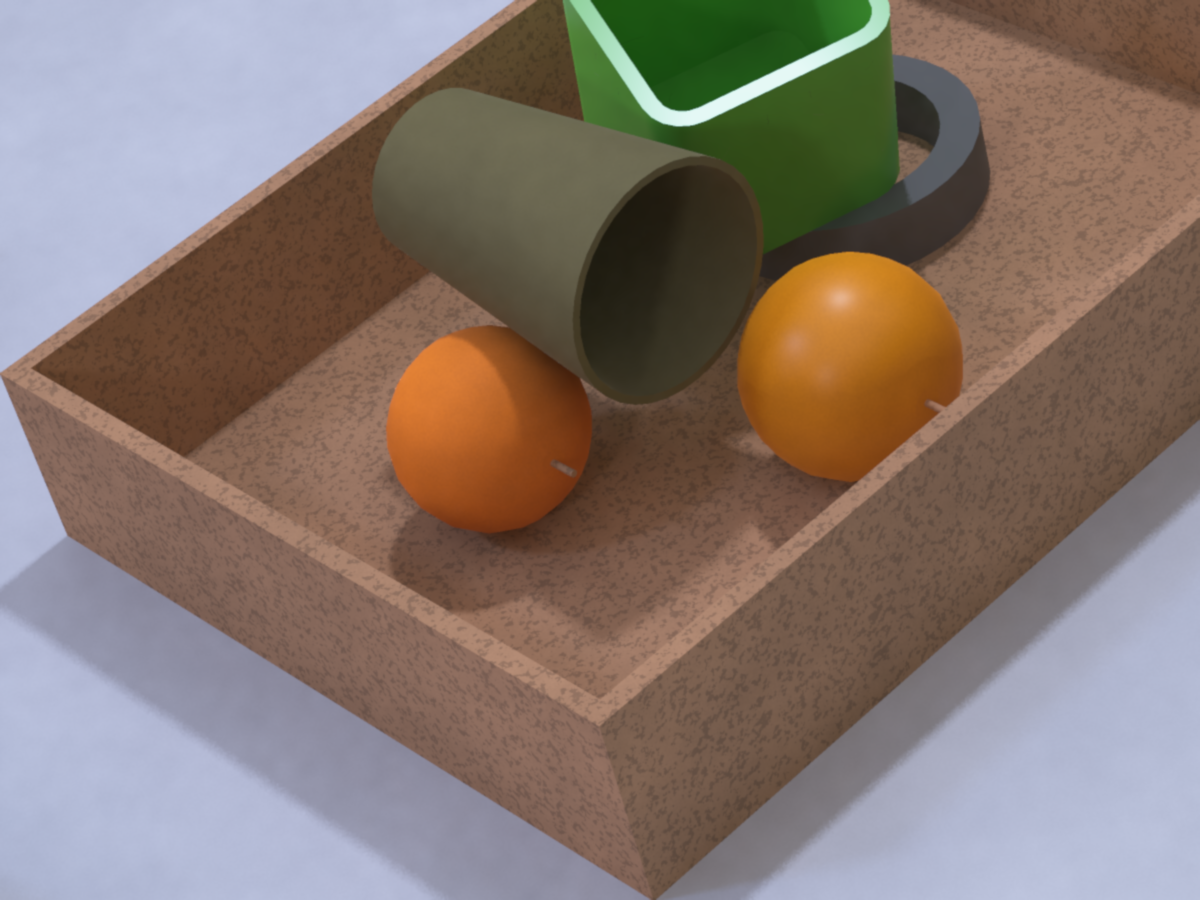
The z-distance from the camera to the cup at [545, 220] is 1.22 meters.
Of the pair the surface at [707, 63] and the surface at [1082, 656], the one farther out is the surface at [707, 63].
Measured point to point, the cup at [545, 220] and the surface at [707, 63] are 0.18 meters apart.
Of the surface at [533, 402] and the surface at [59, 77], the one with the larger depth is the surface at [59, 77].
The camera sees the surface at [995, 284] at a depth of 1.33 meters.
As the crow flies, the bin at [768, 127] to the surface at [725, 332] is 0.07 meters.
